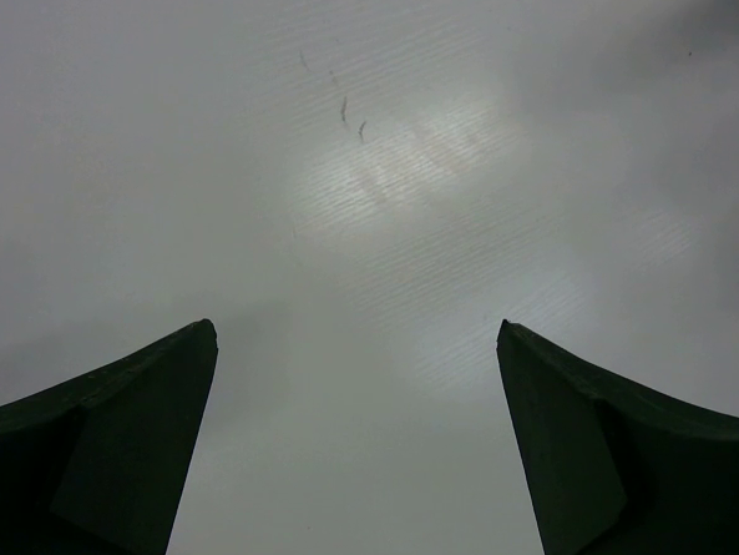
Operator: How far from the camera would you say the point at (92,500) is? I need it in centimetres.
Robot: 8.7 cm.
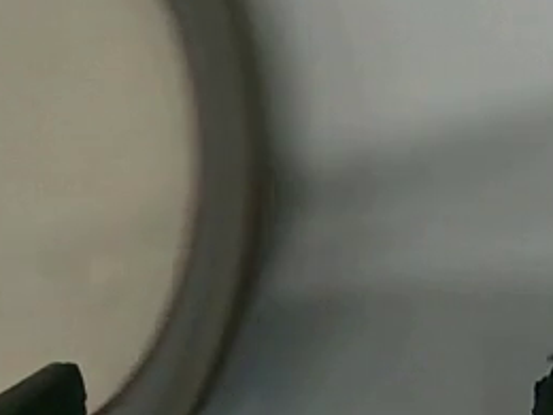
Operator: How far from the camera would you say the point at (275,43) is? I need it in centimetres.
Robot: 21.9 cm.
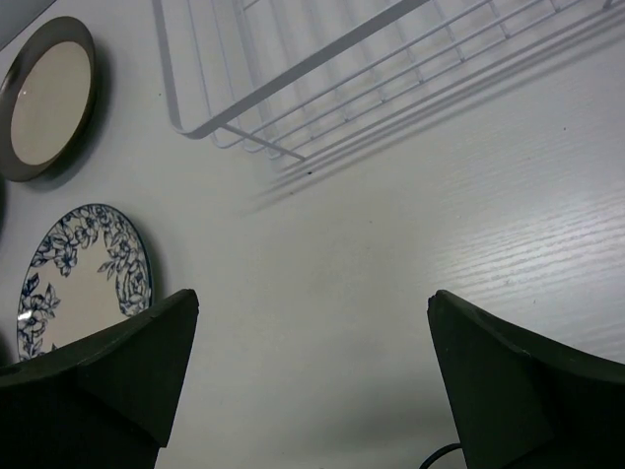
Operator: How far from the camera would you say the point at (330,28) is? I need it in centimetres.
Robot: 33.7 cm.
